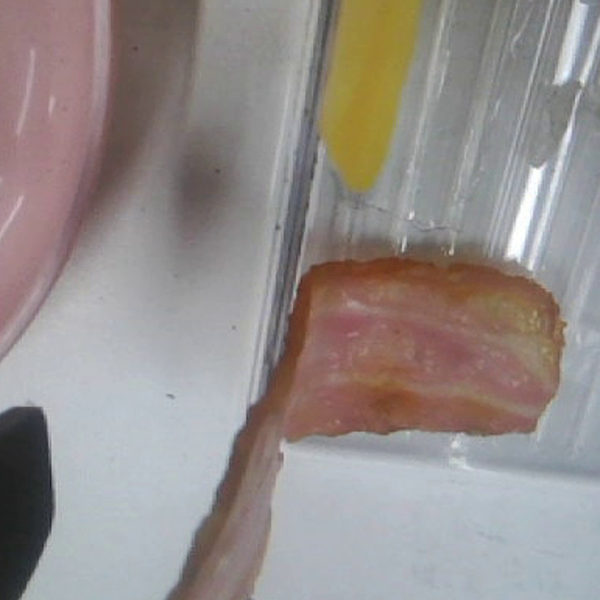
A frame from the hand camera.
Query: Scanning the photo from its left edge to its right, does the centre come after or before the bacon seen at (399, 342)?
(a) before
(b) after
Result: (a)
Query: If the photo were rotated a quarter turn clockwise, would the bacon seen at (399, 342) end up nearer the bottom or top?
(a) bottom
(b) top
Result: (a)
